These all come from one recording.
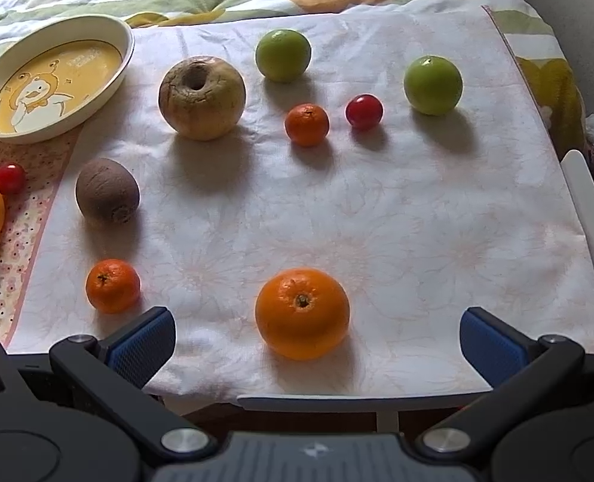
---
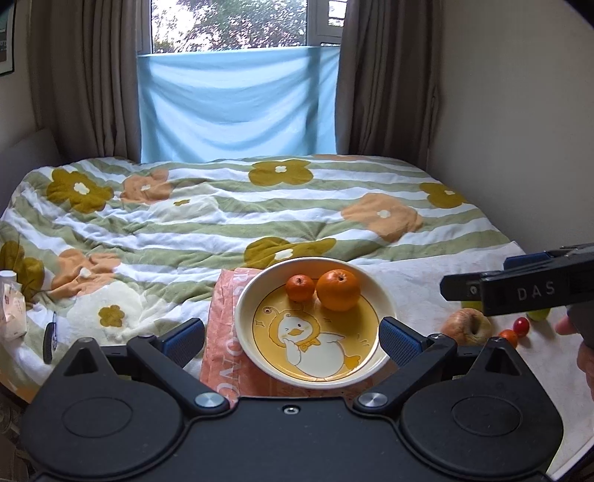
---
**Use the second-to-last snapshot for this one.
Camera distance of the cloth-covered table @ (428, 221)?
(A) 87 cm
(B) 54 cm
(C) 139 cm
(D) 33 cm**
D

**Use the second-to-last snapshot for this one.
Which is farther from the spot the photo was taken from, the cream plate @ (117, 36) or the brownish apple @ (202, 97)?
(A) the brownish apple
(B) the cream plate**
B

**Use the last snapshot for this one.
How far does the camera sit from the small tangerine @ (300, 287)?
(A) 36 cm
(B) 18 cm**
A

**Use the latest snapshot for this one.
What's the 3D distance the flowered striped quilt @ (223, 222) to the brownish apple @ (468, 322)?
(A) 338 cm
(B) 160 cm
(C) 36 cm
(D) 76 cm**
D

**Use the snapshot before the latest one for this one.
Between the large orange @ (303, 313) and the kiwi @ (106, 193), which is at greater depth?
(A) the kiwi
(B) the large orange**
A

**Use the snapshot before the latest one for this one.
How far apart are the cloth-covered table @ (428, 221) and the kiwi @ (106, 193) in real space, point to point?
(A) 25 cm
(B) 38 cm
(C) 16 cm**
A

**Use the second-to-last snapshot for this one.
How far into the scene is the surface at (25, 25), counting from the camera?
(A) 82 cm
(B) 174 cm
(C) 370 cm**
A

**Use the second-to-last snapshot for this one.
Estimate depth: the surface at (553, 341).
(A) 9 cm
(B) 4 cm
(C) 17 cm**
A

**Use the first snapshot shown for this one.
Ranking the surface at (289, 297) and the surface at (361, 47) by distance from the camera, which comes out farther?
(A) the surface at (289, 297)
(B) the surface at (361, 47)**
B

